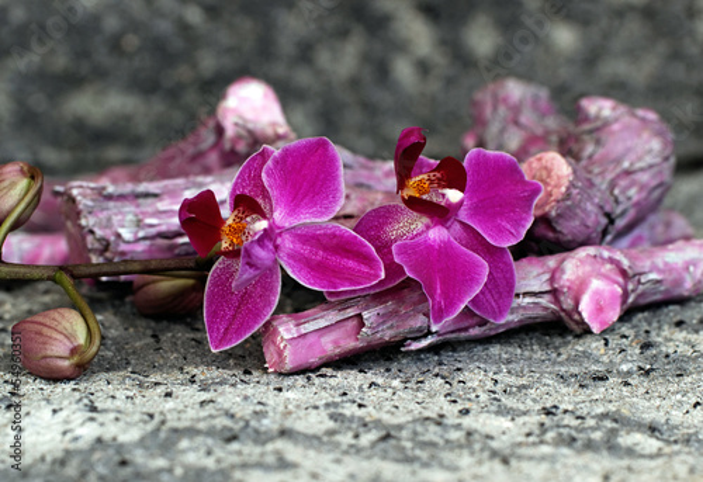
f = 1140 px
Q1. How long is the orchid petal at x=328, y=257, measured along its longest visible side? (in cm) A rough figure will do. Use a full sentence.
A1. From one end to the other, the orchid petal at x=328, y=257 is roughly 3 cm.

Q2. What's the actual width across the orchid bud at x=52, y=343? (in cm) A rough figure will do. Use a full sentence.
A2. The true width of the orchid bud at x=52, y=343 is 2 cm.

Q3. Find the true width of the magenta orchid bloom at x=274, y=236. (in cm) A rough figure will do. Use a full sentence.
A3. Edge to edge, the magenta orchid bloom at x=274, y=236 spans 6 cm.

Q4. How wide is the orchid petal at x=328, y=257, for grasping purposes? (in cm) A rough figure will do. Use a full sentence.
A4. The width across the orchid petal at x=328, y=257 works out to 2 cm.

Q5. How far do you reckon the curved stem at x=86, y=316 is from the orchid bud at x=52, y=343? (in cm) A rough figure will do. Use a full sentence.
A5. The direct distance between the curved stem at x=86, y=316 and the orchid bud at x=52, y=343 works out to 1 cm.

Q6. Distance of the curved stem at x=86, y=316 from the lens? (in cm) A rough figure will do. Use a full sentence.
A6. In camera coordinates, the curved stem at x=86, y=316 has a depth of 31 cm.

